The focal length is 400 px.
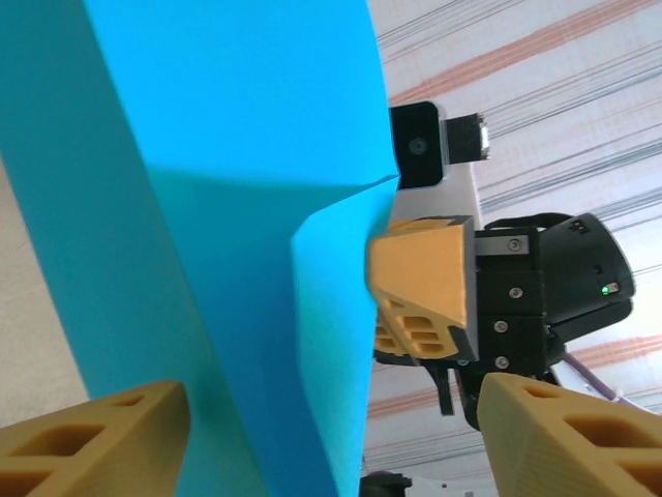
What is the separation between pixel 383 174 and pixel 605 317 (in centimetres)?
20.4

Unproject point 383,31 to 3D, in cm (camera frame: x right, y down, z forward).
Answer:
(9.8, -37.3, 69.7)

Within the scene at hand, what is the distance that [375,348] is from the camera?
16.3 centimetres

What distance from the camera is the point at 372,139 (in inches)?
5.12

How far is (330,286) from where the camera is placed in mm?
106

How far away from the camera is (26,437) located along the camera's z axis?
67 mm

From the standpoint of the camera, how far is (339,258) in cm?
11.0

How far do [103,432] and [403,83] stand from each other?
723mm

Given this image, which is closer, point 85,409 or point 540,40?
point 85,409

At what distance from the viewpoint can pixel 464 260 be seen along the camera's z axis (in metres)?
0.130

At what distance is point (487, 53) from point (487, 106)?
0.282 feet

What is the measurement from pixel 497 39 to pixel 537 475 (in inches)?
29.05

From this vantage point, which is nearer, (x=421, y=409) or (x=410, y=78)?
(x=410, y=78)

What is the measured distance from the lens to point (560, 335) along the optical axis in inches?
10.15

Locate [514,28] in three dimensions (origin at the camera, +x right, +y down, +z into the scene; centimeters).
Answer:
(30.5, -35.3, 64.7)

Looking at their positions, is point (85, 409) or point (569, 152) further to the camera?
point (569, 152)

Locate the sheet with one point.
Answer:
[206,207]

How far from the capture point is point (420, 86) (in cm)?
69.1
